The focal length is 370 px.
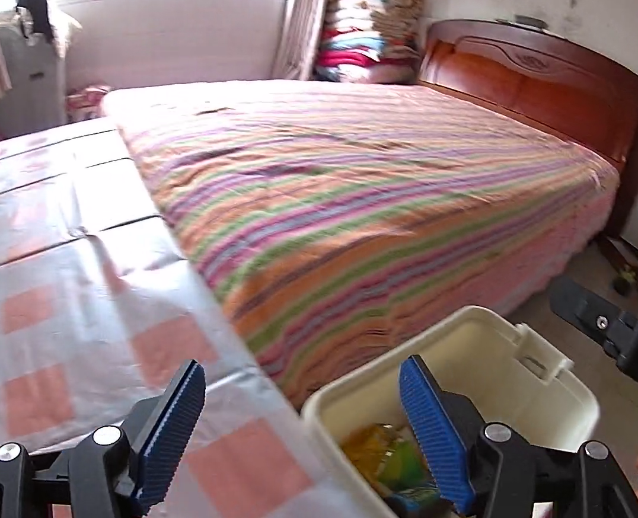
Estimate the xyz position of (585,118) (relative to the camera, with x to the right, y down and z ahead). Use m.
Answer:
(1.440, -0.760, 1.465)

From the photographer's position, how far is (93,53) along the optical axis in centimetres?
183.1

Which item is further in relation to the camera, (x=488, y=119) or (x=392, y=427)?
(x=488, y=119)

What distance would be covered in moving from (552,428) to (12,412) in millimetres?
438

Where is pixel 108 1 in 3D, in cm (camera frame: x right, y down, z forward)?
(-138.6, -175.7, 168.3)

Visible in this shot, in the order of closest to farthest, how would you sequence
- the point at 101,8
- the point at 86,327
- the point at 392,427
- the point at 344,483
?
the point at 344,483, the point at 86,327, the point at 392,427, the point at 101,8

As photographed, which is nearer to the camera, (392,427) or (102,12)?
(392,427)

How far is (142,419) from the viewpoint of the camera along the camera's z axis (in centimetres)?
8.1

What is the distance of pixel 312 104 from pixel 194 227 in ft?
2.618

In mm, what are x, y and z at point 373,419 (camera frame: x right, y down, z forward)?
(46, 133, 279)

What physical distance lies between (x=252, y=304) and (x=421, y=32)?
9.019 ft

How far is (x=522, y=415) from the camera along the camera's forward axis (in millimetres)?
288

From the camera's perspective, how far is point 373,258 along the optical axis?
15.96 inches

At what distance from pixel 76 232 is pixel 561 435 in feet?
1.791

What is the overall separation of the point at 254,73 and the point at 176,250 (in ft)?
9.010

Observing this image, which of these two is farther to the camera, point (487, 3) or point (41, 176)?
point (487, 3)

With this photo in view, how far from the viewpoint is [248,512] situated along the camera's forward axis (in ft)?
0.517

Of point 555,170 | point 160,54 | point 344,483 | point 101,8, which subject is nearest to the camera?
point 344,483

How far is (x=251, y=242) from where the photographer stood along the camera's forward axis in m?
0.377

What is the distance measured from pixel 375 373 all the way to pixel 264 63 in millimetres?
2950

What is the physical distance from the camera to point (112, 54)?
1920 mm

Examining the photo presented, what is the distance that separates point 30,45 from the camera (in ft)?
3.819

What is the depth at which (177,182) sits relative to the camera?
1.657ft
